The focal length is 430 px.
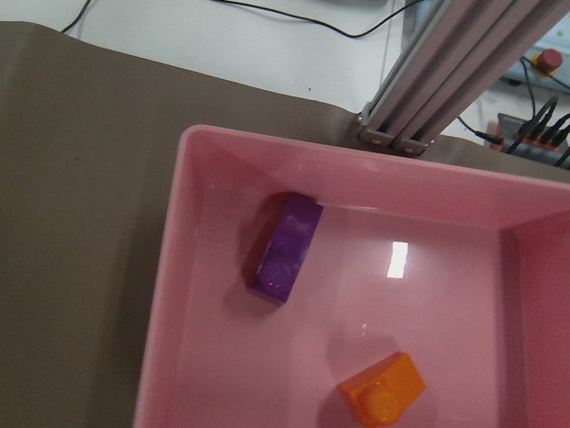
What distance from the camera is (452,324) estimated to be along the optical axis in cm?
38.0

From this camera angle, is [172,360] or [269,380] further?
[269,380]

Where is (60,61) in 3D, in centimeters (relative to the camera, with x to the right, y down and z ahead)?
(-21.2, -14.4, 40.1)

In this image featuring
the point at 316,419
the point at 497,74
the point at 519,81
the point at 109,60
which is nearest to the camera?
the point at 497,74

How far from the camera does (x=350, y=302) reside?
0.373 meters

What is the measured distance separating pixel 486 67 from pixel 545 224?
164 millimetres

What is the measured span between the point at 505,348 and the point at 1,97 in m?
0.505

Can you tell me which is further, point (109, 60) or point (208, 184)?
point (109, 60)

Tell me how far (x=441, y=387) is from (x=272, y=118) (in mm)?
286

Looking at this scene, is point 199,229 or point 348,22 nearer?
point 199,229

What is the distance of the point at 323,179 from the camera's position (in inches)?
13.74

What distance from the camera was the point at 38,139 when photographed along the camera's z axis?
37.8 centimetres

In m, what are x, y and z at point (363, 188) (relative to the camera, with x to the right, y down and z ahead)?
(0.065, -0.021, 0.356)

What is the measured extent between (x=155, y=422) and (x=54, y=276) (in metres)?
0.152

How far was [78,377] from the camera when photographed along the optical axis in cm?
33.1

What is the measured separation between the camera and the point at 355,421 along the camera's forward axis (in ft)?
1.144

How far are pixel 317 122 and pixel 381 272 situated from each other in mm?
155

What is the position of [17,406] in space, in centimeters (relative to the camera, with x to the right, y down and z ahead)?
(-20.3, 14.6, 32.0)

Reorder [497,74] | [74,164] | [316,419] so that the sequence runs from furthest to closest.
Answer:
[74,164] > [316,419] > [497,74]

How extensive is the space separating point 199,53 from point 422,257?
37.0 cm

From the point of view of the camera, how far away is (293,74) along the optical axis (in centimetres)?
55.2

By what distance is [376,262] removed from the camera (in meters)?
0.386

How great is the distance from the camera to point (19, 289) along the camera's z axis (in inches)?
13.48
